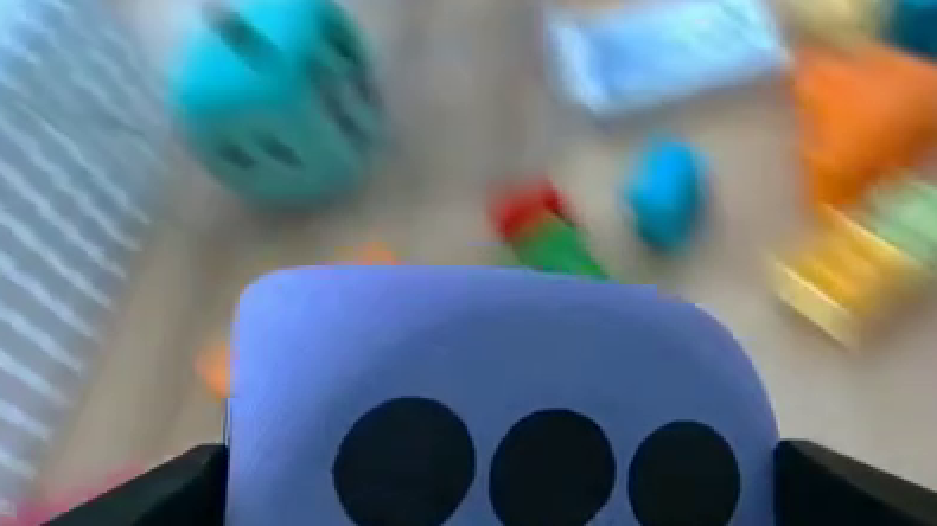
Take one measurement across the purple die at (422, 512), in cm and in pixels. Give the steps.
True size: about 7.2 cm
Endpoints: (226, 512), (772, 512)
Size in pixels = 772 - 226 = 546 px
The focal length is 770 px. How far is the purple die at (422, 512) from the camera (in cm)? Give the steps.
Distance from the camera = focal length * true size / size in pixels = 770 * 7.2 / 546 = 10.2 cm
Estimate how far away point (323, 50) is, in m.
0.370
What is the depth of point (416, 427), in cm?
10.2
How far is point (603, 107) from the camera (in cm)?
37.6
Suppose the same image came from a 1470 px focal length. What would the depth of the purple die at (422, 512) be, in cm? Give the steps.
Distance from the camera = focal length * true size / size in pixels = 1470 * 7.2 / 546 = 19.4 cm
